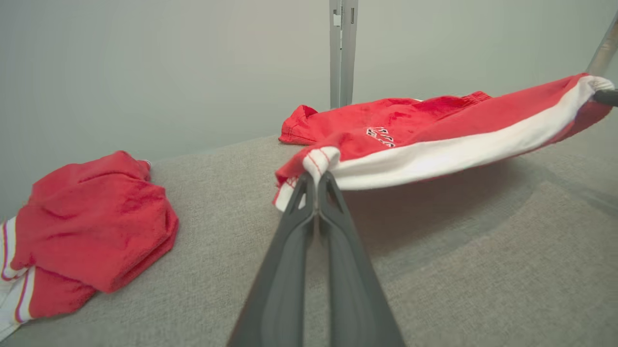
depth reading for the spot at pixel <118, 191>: 0.19 m
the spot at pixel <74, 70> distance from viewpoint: 0.45 m
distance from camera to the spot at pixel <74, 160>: 0.54 m
